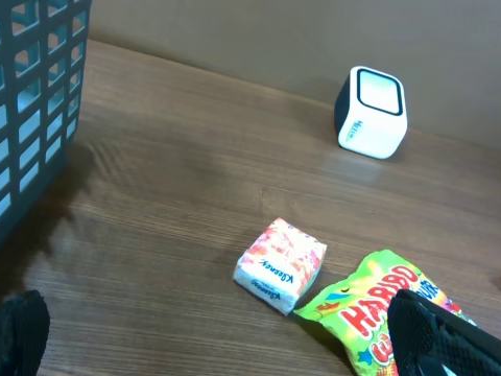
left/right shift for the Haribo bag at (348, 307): 9.6 centimeters right
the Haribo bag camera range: 25.8 centimeters
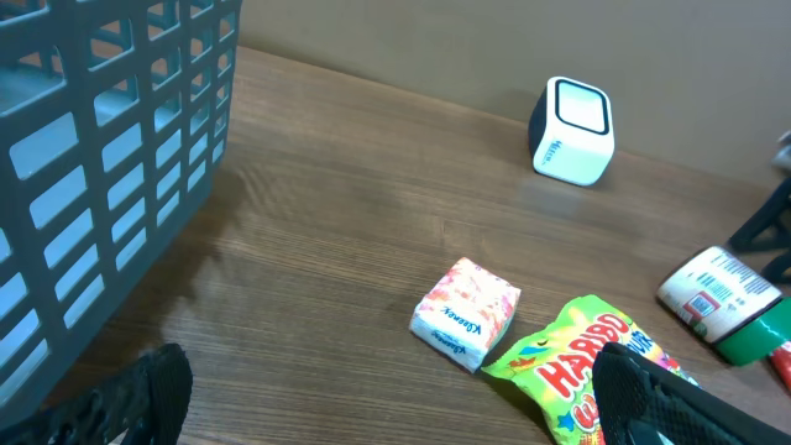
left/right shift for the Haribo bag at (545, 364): 9.6 centimeters right
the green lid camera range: 31.1 centimeters
